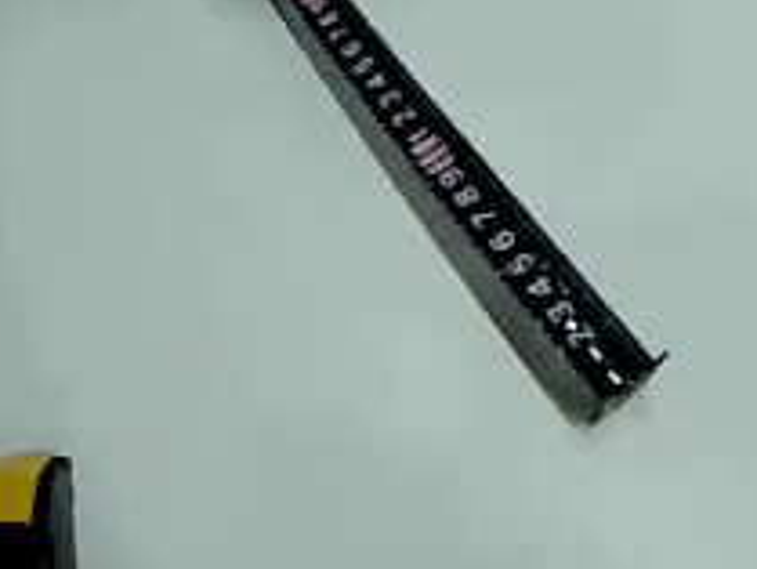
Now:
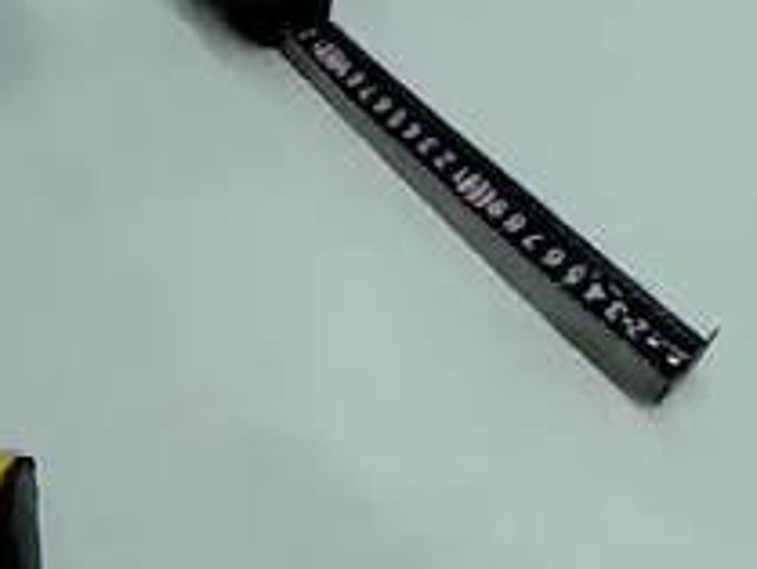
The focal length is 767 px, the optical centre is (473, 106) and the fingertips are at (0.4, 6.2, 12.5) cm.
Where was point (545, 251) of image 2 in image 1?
[493, 233]
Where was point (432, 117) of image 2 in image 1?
[398, 67]
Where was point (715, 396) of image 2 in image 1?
[660, 418]
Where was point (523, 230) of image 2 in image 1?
[474, 205]
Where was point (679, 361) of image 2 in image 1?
[624, 380]
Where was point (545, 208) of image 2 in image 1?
[499, 182]
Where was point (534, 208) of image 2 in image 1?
[489, 180]
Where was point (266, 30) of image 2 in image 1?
out of view
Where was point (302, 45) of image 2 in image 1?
out of view
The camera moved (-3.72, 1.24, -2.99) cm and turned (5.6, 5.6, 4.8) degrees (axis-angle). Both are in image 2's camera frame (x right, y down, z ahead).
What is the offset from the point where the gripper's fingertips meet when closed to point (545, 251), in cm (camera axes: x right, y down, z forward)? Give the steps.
Match in image 1: (493, 233)
Lens distortion: small
Without the rotation = (493, 233) rotated by (-5.6, -5.6, -4.8) degrees = (432, 313)
Shift in x = 432 − 545 = -113 px
Pixels from centre = 432 − 473 = -41 px
Depth = (focal length × move right − pixels from centre × move ahead) ÷ shift = (767 × (-3.72) − (-41) × (-2.99)) ÷ (-113) = (-2853.24 − 122.59) ÷ (-113) = -2975.83 ÷ (-113) = 26.3 cm
Right of the camera = (x − centre x) × depth ÷ focal length = (545 − 473) × 26.3 ÷ 767 = 2.5 cm
Down from the camera = (y − centre y) × depth ÷ focal length = (251 − 106) × 26.3 ÷ 767 = 5.0 cm
From the fingertips = (right, down, depth) − fingertips = (2.5, 5.0, 26.3) − (0.4, 6.2, 12.5) = (2.1, -1.2, 13.8) cm
Between the fingers? no
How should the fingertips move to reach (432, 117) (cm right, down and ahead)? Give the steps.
Match in image 1: (398, 67)
Lens distortion: small
Without the rotation = (398, 67) rotated by (-5.6, -5.6, -4.8) degrees = (321, 152)
Shift in x = 321 − 432 = -111 px
Pixels from centre = 321 − 473 = -152 px
Depth = (focal length × move right − pixels from centre × move ahead) ÷ shift = (767 × (-3.72) − (-152) × (-2.99)) ÷ (-111) = (-2853.24 − 454.48) ÷ (-111) = -3307.72 ÷ (-111) = 29.8 cm
Right of the camera = (x − centre x) × depth ÷ focal length = (432 − 473) × 29.8 ÷ 767 = -1.6 cm
Down from the camera = (y − centre y) × depth ÷ focal length = (117 − 106) × 29.8 ÷ 767 = 0.4 cm
From the fingertips = (right, down, depth) − fingertips = (-1.6, 0.4, 29.8) − (0.4, 6.2, 12.5) = (-2.0, -5.8, 17.3) cm
Between the fingers? no
